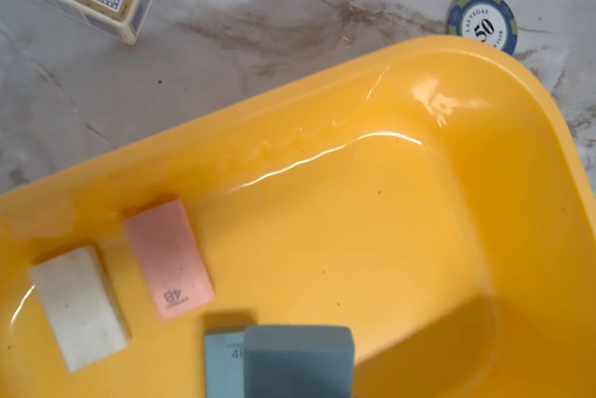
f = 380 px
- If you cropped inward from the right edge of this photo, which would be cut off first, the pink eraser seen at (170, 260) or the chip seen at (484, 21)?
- The chip.
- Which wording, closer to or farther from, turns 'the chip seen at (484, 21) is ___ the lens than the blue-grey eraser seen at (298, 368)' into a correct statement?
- Farther from.
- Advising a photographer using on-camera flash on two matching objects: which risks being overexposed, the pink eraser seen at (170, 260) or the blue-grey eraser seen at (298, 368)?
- The blue-grey eraser.
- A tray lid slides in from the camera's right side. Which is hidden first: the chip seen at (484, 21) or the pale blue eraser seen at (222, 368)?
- The chip.
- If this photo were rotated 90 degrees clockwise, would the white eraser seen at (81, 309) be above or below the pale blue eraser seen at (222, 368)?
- Above.
